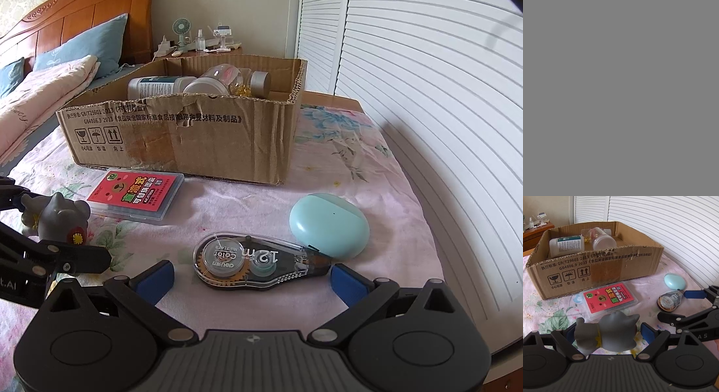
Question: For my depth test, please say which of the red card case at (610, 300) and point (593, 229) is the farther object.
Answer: point (593, 229)

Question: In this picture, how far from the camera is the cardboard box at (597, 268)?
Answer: approx. 17.5 centimeters

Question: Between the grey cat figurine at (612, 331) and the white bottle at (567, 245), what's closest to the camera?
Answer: the grey cat figurine

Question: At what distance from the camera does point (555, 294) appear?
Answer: approx. 17.1 centimeters

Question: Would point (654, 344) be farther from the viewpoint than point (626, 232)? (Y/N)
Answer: N

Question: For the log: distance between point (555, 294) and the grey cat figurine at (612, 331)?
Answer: approx. 12.6 centimeters

